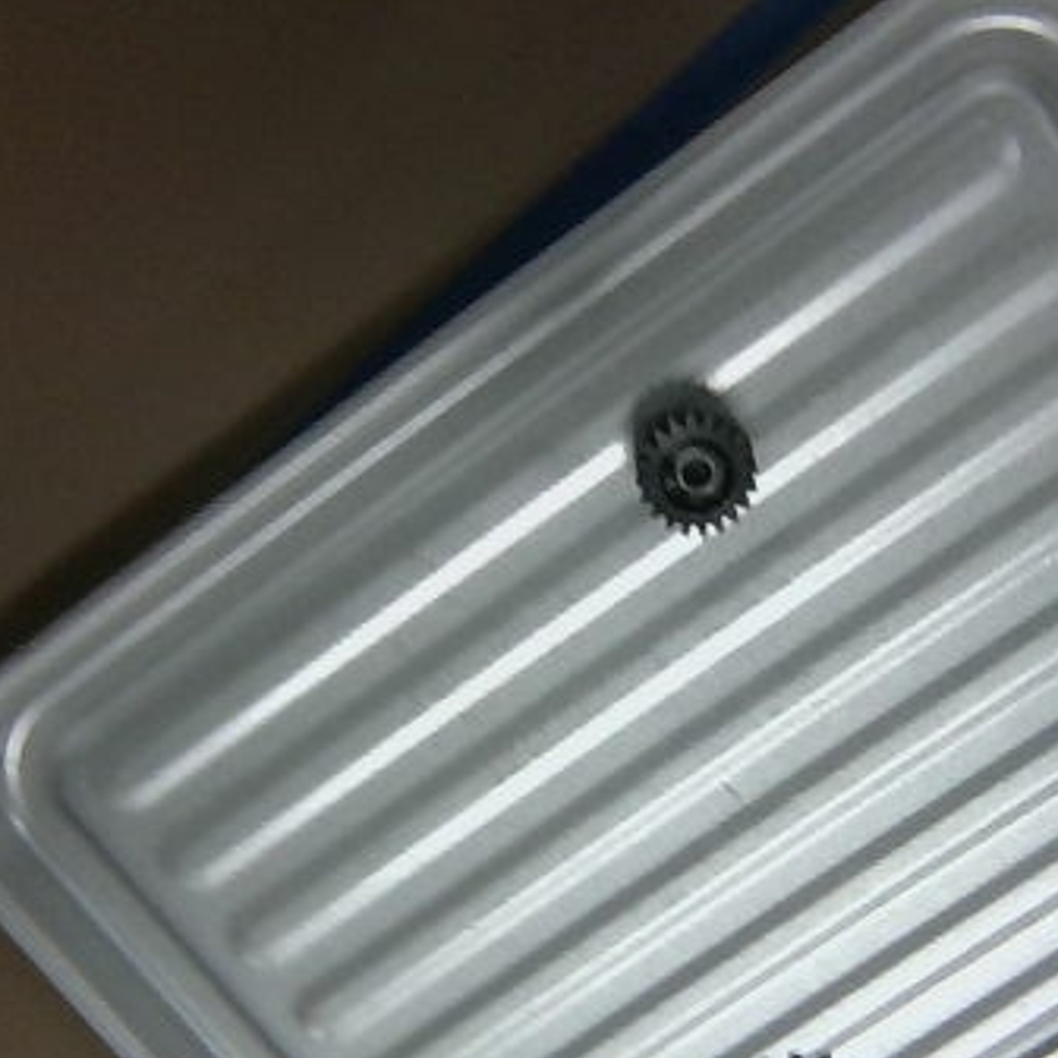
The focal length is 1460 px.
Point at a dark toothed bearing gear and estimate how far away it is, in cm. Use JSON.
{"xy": [694, 451], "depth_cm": 27.1}
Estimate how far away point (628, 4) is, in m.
0.26
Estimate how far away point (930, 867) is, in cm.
29.5
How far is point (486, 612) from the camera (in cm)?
28.1
